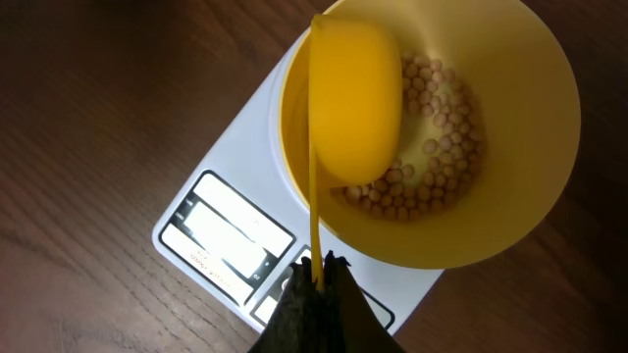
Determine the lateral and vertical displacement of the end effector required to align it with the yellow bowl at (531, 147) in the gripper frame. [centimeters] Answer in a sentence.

Move the gripper 9.6 centimeters to the right and 2.5 centimeters up.

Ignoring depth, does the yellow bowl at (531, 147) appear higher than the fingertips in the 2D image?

Yes.

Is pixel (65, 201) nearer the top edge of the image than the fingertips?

Yes.

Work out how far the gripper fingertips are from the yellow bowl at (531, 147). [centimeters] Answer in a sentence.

The gap between the jaw tips and the yellow bowl at (531, 147) is about 11.5 centimeters.

